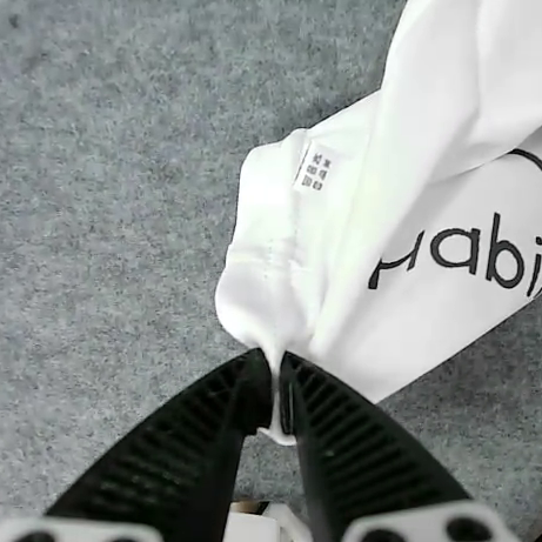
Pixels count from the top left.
The small sewn label at (318, 165) has a width of 10 mm.
The span of the small sewn label at (318, 165) along its longest direction is 15 mm.
